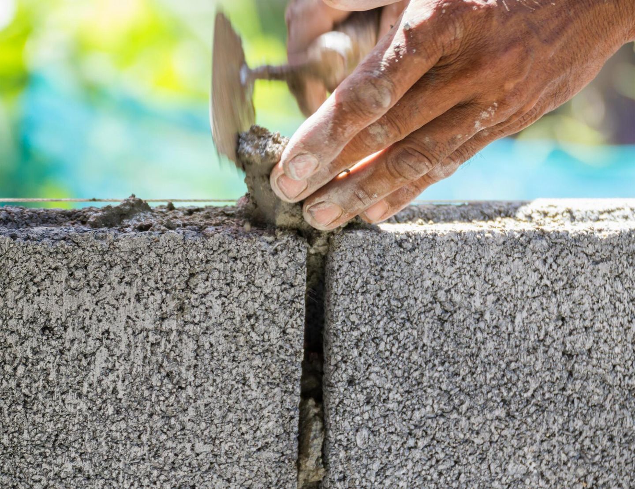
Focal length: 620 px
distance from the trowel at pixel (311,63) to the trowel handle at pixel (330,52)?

About 11 mm, straight-line.

